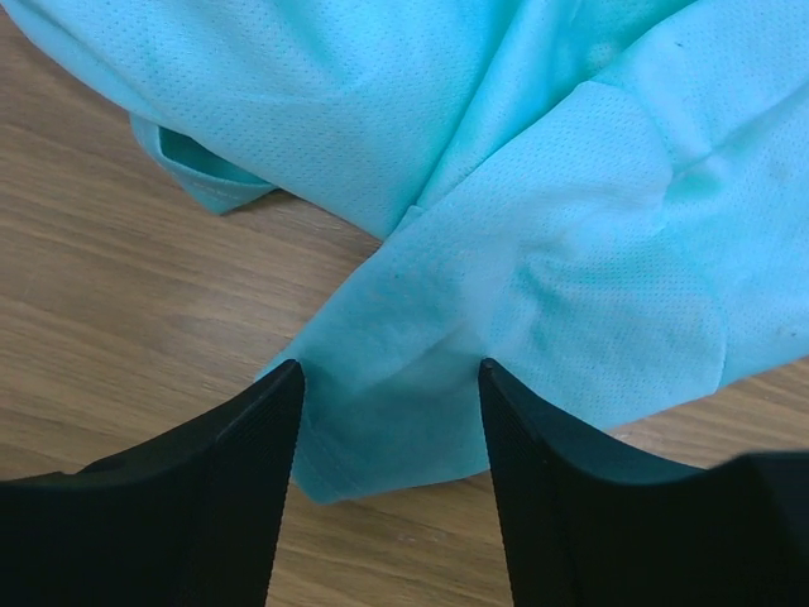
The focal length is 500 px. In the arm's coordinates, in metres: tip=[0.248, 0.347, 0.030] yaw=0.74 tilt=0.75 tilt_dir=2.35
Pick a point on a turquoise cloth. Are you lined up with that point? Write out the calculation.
Turquoise cloth: at (417, 392)
Spot straight below the gripper: (387, 371)
Gap right in the image ≈ 0.009 m
Gap up in the image ≈ -0.007 m
Image right, in the arm's axes = (cos(yaw), sin(yaw)) = (cos(0.74), sin(0.74)) = (0.738, 0.674)
Image up, in the arm's axes = (-sin(yaw), cos(yaw)) = (-0.674, 0.738)
Move = gap right × image right + gap up × image up = 0.009 × (0.738, 0.674) + (-0.007) × (-0.674, 0.738) = (0.011, 0.001) m
New position = tip + move = (0.248, 0.347) + (0.011, 0.001) = (0.259, 0.348) m
Distance to move = √(0.011² + 0.001²) = 0.011 m
Lined up (within 0.02 m)? 0.011 < 0.02, so yes
